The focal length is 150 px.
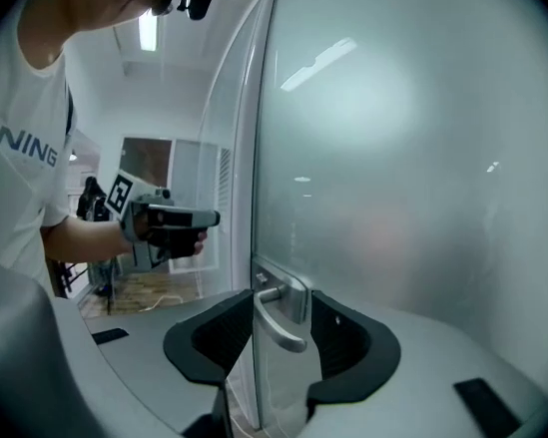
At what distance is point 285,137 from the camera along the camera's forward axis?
0.750 ft

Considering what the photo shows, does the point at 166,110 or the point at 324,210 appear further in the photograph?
the point at 166,110

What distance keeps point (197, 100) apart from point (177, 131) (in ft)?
2.097

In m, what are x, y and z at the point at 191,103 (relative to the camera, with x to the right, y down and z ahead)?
(-1.409, -1.971, 1.983)

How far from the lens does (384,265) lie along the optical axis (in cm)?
10.9

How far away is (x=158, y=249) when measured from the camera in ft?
0.634

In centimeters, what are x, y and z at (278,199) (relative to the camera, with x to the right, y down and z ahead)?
(0.8, -3.3, 24.5)

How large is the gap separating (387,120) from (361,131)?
1.09 inches

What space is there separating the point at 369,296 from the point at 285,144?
0.235m

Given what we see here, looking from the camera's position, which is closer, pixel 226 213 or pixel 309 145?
pixel 309 145

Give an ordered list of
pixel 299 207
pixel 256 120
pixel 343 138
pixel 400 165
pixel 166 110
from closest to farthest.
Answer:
pixel 400 165
pixel 343 138
pixel 299 207
pixel 256 120
pixel 166 110

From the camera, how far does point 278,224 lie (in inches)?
9.66

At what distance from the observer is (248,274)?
0.308 m

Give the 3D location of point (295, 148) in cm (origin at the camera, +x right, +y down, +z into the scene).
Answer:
(3.2, -10.5, 20.8)

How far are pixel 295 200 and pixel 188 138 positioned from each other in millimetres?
2782

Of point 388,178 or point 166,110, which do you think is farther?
point 166,110

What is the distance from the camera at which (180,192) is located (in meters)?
2.181

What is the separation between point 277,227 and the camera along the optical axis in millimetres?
248

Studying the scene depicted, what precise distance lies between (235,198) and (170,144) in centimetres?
270.7

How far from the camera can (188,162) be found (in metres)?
2.184

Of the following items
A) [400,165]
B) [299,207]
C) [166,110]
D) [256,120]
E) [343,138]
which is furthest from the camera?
[166,110]

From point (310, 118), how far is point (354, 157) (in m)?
0.095

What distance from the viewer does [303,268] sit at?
19.7 cm
